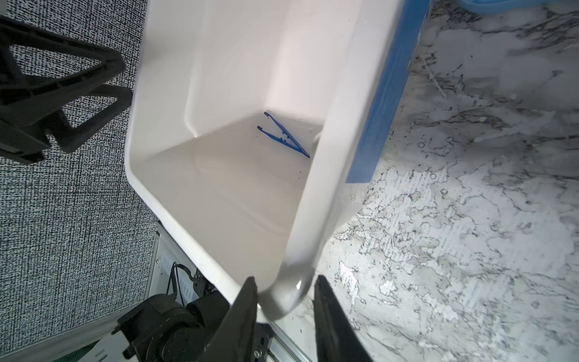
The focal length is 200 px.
Input: Range to the spot at pixel (393,192)?
A) 474 millimetres B) 216 millimetres
Output: B
Input: Range to the spot at pixel (361,74)?
A) 52 millimetres B) 104 millimetres C) 148 millimetres D) 74 millimetres
Output: D
Input: Range to the spot at pixel (56,316)?
A) 974 millimetres B) 446 millimetres C) 204 millimetres
Output: B
Input: Range to the spot at pixel (483,303)?
A) 307 millimetres B) 54 millimetres C) 172 millimetres D) 97 millimetres
Output: C
Input: Range to the spot at pixel (83,29)?
A) 37 millimetres B) 167 millimetres C) 78 millimetres D) 355 millimetres
Output: D
